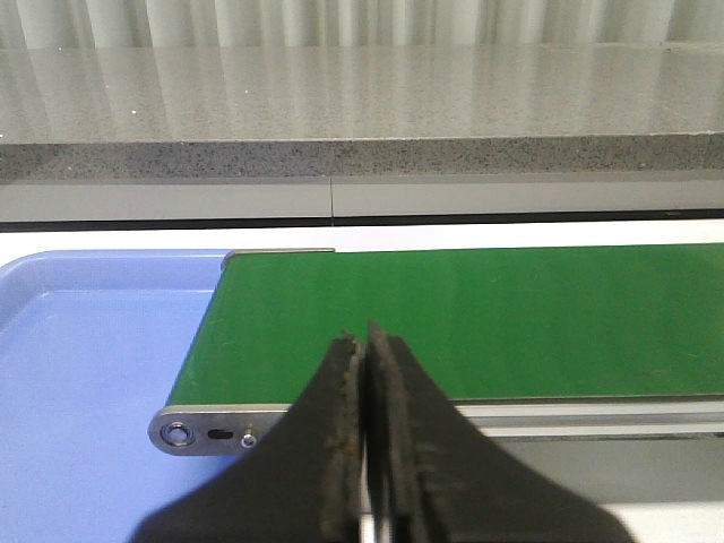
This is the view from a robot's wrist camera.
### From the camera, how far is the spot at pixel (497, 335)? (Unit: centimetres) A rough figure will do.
It's roughly 30 centimetres from the lens.

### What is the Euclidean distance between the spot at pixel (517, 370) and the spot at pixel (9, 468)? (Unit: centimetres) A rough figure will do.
Around 28 centimetres.

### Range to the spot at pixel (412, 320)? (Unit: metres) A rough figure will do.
0.32 metres.

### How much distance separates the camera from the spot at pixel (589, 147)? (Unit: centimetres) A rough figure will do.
Roughly 54 centimetres.

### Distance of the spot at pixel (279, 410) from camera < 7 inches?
Nope.

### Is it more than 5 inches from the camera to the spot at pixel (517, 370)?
Yep.

